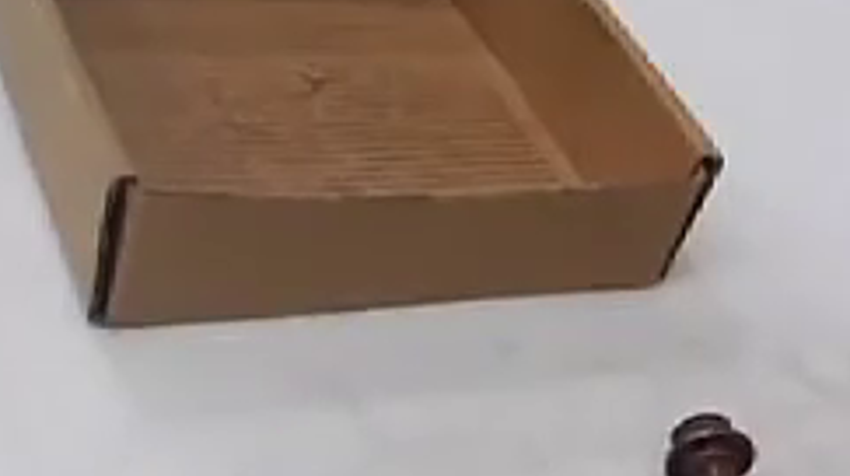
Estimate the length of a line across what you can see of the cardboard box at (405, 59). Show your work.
True span ≈ 16.1 cm
Edges: (9, 86), (633, 45)
Apparent span = √((633 - 9)² + (86 - 45)²) = 625 px
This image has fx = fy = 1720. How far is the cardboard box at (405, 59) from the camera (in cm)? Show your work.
Distance = focal length · true span / apparent span = 1720 · 16.1 / 625 = 44.3 cm
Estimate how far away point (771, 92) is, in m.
0.557
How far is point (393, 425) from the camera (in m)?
0.377
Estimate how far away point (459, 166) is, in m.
0.464
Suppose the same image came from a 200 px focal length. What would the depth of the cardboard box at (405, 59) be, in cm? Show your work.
Distance = focal length · true span / apparent span = 200 · 16.1 / 625 = 5.2 cm
